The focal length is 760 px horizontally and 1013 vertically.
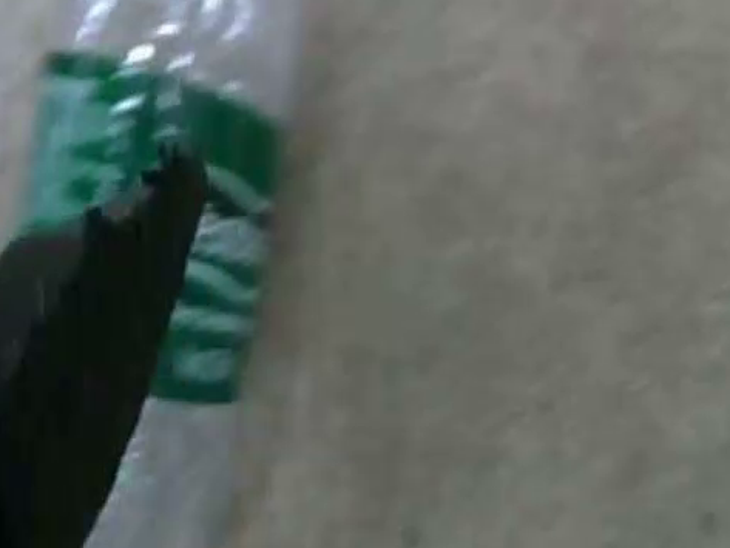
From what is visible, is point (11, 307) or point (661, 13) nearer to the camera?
point (11, 307)

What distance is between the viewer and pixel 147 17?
0.182 metres

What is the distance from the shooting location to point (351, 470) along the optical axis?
0.724ft

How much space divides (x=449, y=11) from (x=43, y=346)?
154mm

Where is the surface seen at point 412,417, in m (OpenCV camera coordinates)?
(0.014, 0.030, 0.216)

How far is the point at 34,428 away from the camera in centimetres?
8.3

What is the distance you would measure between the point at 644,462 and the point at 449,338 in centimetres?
5.9

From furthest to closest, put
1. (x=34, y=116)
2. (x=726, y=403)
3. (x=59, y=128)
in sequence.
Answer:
(x=34, y=116) → (x=726, y=403) → (x=59, y=128)

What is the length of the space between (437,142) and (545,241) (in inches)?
1.47

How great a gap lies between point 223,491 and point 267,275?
0.047 m

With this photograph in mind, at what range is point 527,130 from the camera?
8.20 inches

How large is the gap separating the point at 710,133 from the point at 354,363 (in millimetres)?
111

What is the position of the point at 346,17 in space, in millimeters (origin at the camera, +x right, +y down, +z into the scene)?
(-5, -57, 220)

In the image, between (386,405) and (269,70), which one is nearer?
(269,70)

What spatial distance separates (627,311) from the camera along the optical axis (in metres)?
0.203

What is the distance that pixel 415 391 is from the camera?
21.6cm

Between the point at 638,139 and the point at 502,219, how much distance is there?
1.63 inches

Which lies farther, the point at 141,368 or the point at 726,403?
the point at 726,403

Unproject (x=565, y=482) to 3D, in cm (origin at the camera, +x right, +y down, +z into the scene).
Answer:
(5.6, 4.3, 20.7)

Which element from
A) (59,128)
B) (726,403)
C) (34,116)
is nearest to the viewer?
(59,128)

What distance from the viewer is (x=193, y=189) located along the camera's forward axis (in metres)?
0.123

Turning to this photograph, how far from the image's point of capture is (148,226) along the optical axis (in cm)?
10.7

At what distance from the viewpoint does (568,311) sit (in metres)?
0.206
